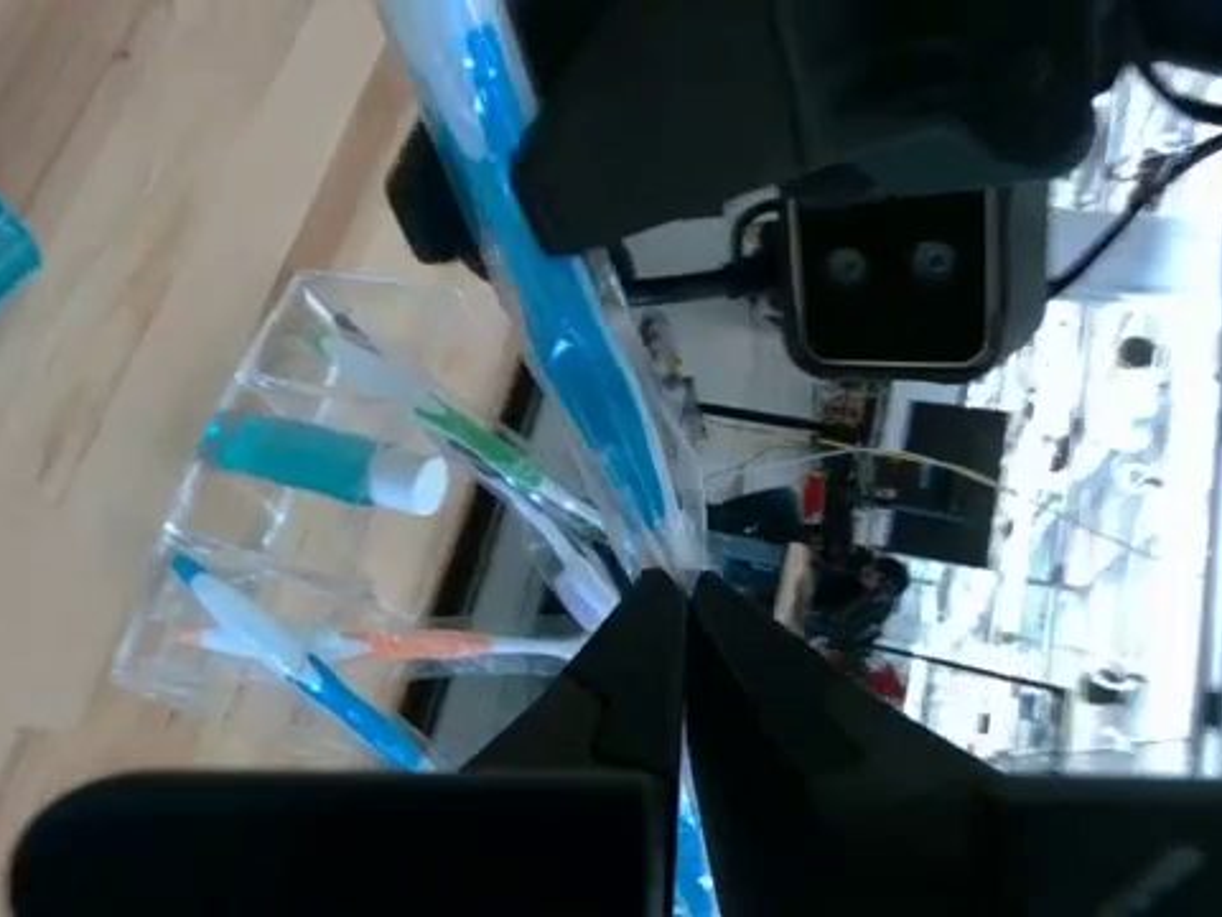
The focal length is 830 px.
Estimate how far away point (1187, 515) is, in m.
3.60
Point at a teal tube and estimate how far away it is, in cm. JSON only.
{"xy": [309, 459], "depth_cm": 31.1}
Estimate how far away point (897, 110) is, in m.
0.11
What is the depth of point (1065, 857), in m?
0.04
